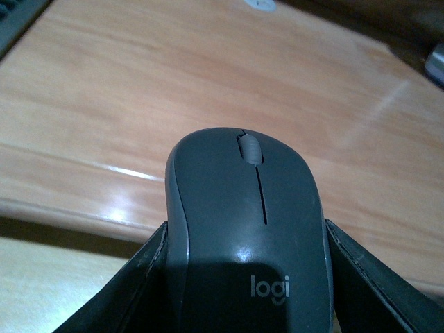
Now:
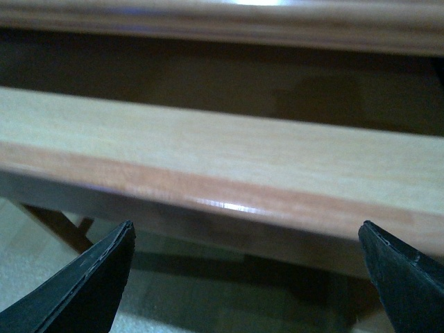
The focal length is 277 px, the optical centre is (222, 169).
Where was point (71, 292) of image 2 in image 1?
on the gripper
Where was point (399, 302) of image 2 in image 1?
on the gripper
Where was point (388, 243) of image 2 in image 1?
on the gripper
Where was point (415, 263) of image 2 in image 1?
on the gripper
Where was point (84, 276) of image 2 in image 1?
on the gripper
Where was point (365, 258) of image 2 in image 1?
on the gripper
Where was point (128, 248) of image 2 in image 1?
on the gripper
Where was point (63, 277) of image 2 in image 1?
on the gripper
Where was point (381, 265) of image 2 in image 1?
on the gripper
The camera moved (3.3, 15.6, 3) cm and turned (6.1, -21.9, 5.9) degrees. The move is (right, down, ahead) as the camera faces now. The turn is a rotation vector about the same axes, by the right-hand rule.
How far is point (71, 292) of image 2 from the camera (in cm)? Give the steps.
In image 1: it moves with the camera, so can't triangulate
Depth by eye ≈ 6.6 cm
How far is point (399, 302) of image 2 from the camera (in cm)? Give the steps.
In image 1: it moves with the camera, so can't triangulate
Depth by eye ≈ 8.2 cm
